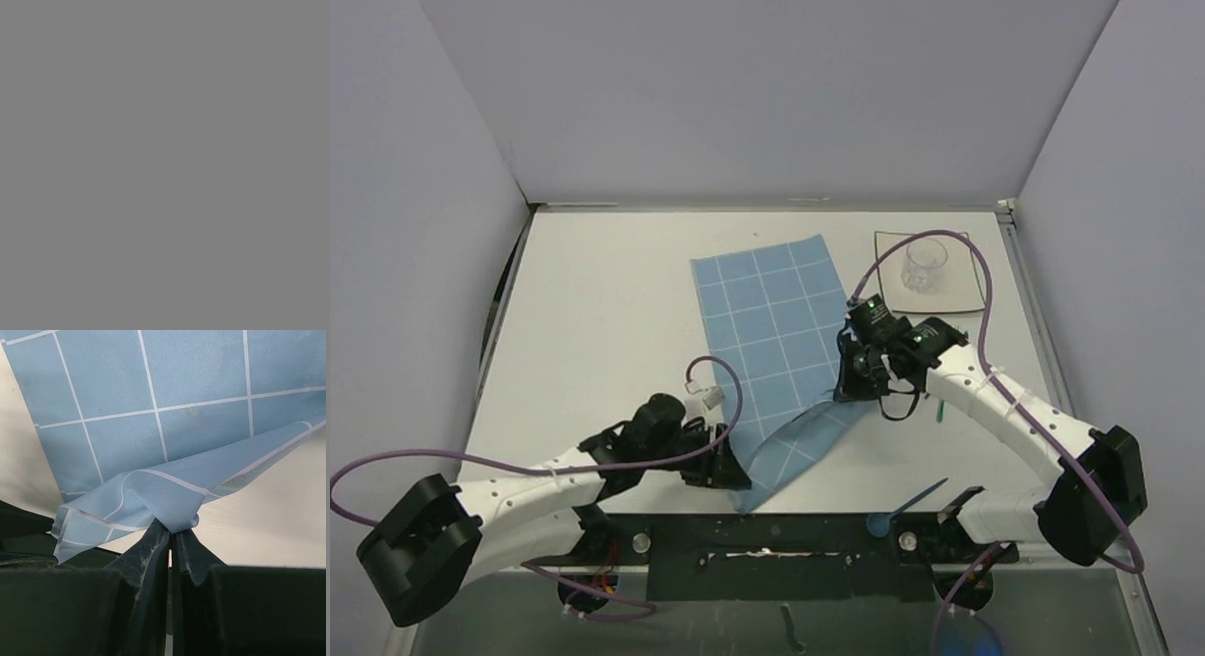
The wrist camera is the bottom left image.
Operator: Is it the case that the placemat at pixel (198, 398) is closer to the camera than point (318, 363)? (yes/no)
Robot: no
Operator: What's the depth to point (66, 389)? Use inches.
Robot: Its depth is about 10.1 in.
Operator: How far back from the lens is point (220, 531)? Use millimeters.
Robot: Roughly 284 mm.
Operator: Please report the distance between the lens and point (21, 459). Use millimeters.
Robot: 318 mm from the camera.
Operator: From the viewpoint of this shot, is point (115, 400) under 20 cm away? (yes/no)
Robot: no
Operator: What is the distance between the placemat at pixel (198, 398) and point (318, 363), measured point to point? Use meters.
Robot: Best guess: 0.093 m.
